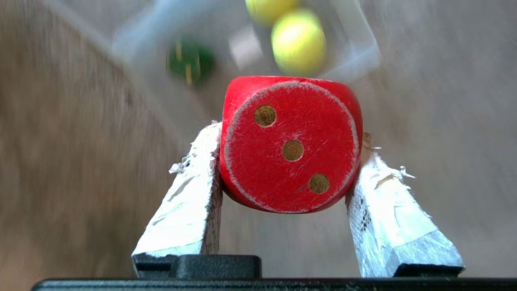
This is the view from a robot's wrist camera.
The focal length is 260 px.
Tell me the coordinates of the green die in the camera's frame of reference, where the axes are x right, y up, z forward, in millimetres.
[-100, 132, 378]
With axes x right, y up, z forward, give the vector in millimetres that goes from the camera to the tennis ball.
[50, 130, 317]
